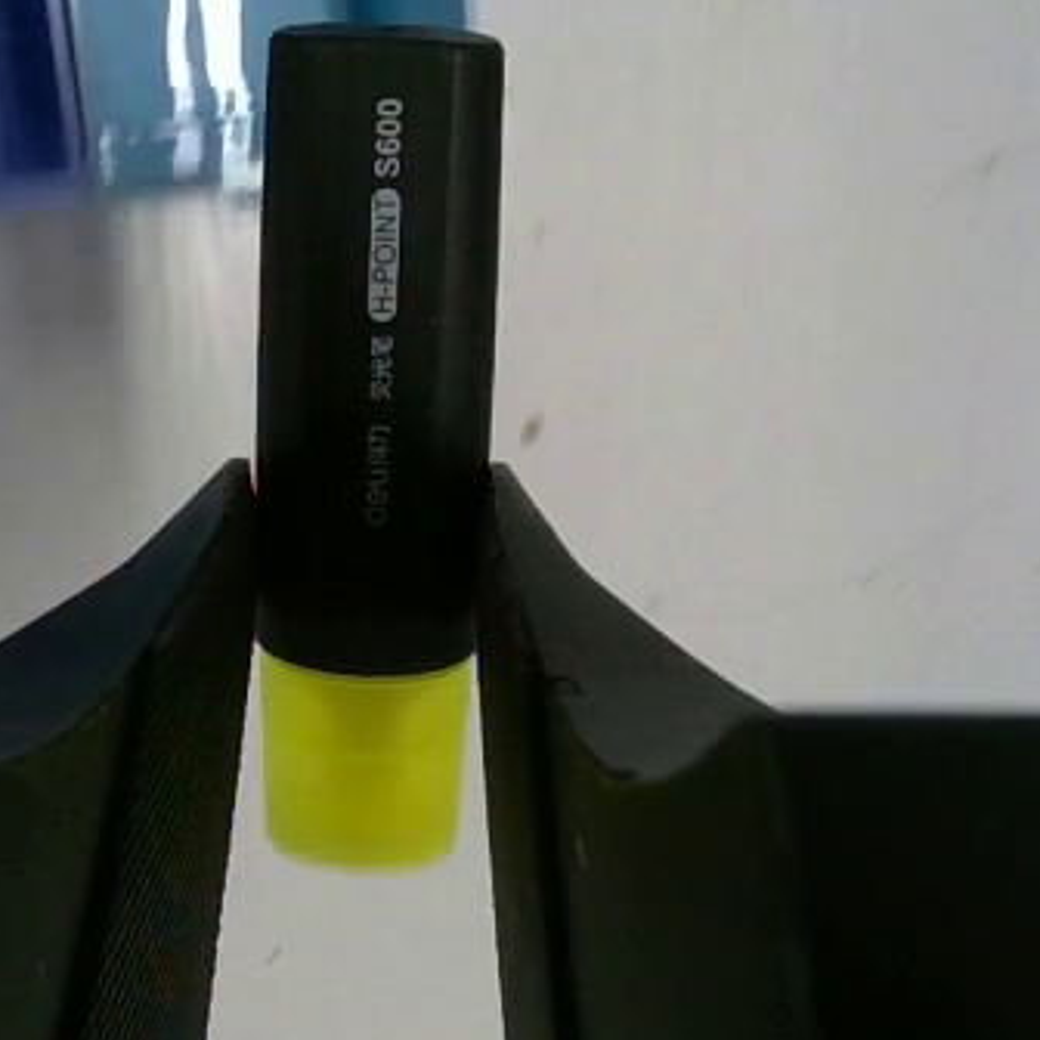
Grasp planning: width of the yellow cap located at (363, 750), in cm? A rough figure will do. 2 cm.
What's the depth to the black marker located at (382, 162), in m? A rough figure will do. 0.12 m.
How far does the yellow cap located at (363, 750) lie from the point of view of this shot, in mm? 142 mm.
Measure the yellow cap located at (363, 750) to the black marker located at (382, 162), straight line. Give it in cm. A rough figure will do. 7 cm.
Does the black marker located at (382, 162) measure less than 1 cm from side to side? No.
